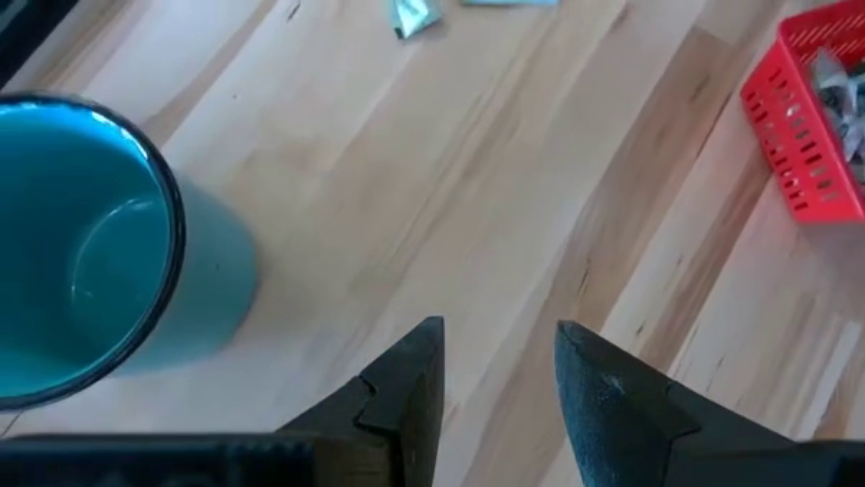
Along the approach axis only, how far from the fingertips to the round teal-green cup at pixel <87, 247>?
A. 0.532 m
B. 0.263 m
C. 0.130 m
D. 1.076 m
C.
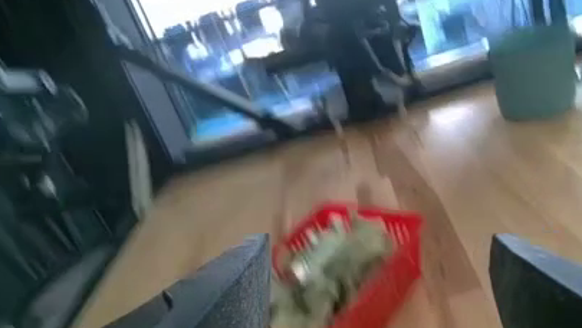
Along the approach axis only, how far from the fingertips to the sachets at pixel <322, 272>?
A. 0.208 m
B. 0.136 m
A.
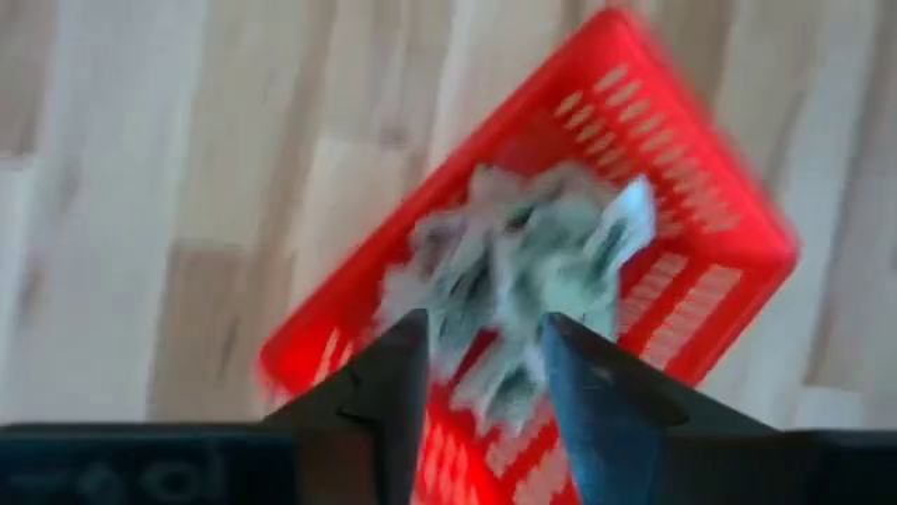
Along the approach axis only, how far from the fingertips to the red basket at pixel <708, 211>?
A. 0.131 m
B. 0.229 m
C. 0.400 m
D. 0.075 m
D.
